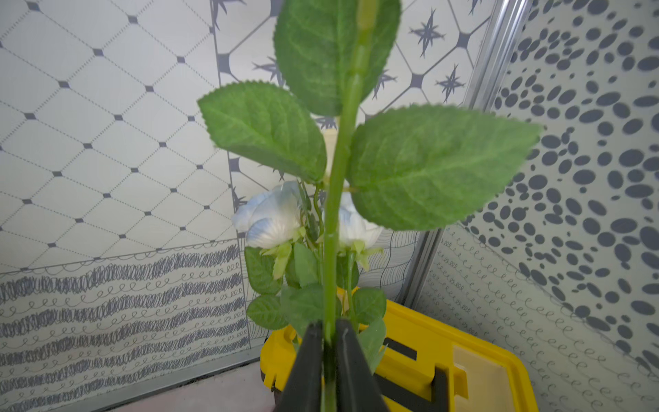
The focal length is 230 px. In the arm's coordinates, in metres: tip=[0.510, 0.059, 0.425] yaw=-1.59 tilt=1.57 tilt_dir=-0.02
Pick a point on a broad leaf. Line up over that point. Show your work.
Broad leaf: at (413, 170)
Spot straight below the gripper: (327, 332)
Error right in the image ≈ 0.020 m
Error up in the image ≈ 0.002 m
Image right, in the arm's axes = (cos(yaw), sin(yaw)) = (cos(-1.59), sin(-1.59)) = (-0.019, -1.000)
Image up, in the arm's axes = (-sin(yaw), cos(yaw)) = (1.000, -0.019)
Move = error right * image right + error up * image up = 0.020 * (-0.019, -1.000) + 0.002 * (1.000, -0.019) = (0.002, -0.020) m
New position = tip + move = (0.510, 0.059) + (0.002, -0.020) = (0.512, 0.039) m
Distance to move = sqrt(0.002^2 + (-0.020)^2) = 0.02010 m
Lined up before moving (within 0.02 m)? 0.02010 >= 0.02, so no
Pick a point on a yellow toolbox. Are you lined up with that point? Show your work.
Yellow toolbox: at (444, 371)
Spot straight below the gripper: (327, 332)
Error right in the image ≈ 0.173 m
Error up in the image ≈ 0.121 m (as if seen from straight overhead; perspective puts the point's pixel below the landing spot)
Image right, in the arm's axes = (cos(yaw), sin(yaw)) = (cos(-1.59), sin(-1.59)) = (-0.019, -1.000)
Image up, in the arm's axes = (-sin(yaw), cos(yaw)) = (1.000, -0.019)
Move = error right * image right + error up * image up = 0.173 * (-0.019, -1.000) + 0.121 * (1.000, -0.019) = (0.118, -0.175) m
New position = tip + move = (0.510, 0.059) + (0.118, -0.175) = (0.628, -0.116) m
Distance to move = sqrt(0.118^2 + (-0.175)^2) = 0.211 m
Lined up (within 0.02 m)? 0.211 >= 0.02, so no
